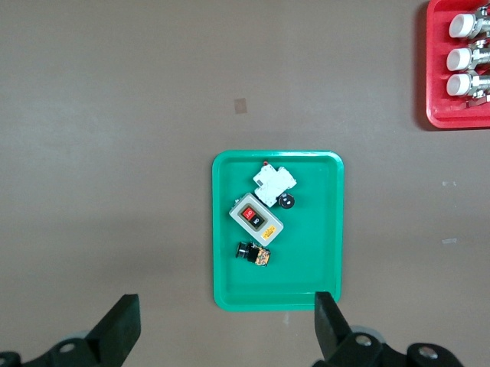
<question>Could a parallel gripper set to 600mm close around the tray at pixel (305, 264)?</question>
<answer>yes</answer>
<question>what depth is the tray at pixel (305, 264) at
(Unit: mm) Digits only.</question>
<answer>633</answer>
